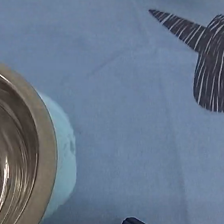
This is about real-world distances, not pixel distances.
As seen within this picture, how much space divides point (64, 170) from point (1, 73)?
0.229 ft

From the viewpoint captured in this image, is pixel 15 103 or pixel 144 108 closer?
pixel 15 103

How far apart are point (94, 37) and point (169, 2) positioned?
6.27 inches

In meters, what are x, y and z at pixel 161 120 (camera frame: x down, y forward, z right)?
(0.005, 0.222, 0.037)

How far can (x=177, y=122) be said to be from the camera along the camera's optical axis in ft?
0.734

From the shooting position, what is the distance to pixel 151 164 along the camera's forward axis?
192 mm

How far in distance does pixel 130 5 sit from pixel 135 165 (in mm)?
222

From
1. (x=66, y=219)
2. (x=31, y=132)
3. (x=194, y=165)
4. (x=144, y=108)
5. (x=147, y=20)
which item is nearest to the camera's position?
(x=31, y=132)

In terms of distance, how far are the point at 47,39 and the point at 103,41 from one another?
51 mm

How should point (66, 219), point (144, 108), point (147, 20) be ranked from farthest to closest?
1. point (147, 20)
2. point (144, 108)
3. point (66, 219)

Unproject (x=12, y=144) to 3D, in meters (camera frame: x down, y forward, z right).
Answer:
(0.016, 0.146, -0.050)

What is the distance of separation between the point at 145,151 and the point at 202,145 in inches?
1.89

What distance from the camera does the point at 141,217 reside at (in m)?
0.165

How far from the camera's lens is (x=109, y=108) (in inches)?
8.54

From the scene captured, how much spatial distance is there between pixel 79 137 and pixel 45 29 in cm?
12.9

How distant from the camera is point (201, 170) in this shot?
199mm

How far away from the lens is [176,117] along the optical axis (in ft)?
0.744

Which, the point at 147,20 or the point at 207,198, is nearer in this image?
the point at 207,198

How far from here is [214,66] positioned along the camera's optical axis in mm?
289

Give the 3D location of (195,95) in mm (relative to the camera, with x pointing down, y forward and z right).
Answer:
(-15, 251, 72)

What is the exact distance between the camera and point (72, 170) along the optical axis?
0.176 meters

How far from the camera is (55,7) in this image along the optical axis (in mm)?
307
